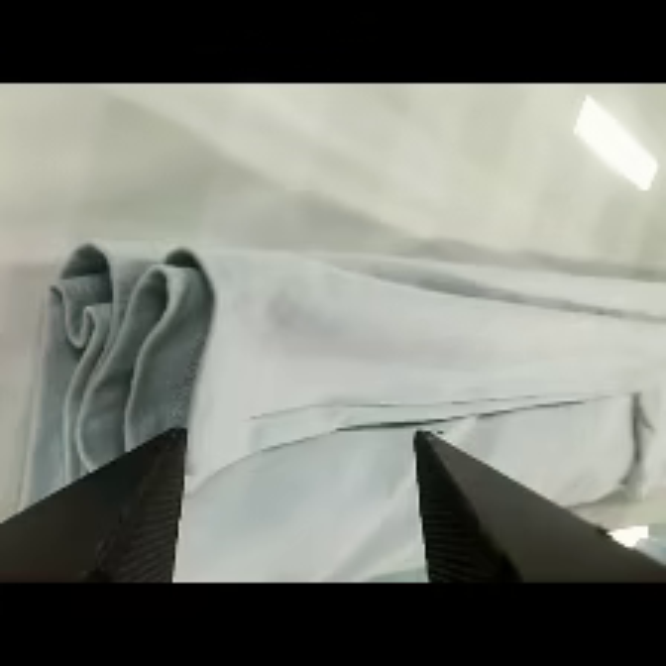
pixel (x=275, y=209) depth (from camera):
23.5 cm
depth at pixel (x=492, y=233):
33.0 cm
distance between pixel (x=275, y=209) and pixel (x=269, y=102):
3.4 cm
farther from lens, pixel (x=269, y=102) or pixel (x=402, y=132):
pixel (x=402, y=132)
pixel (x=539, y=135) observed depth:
33.5 cm
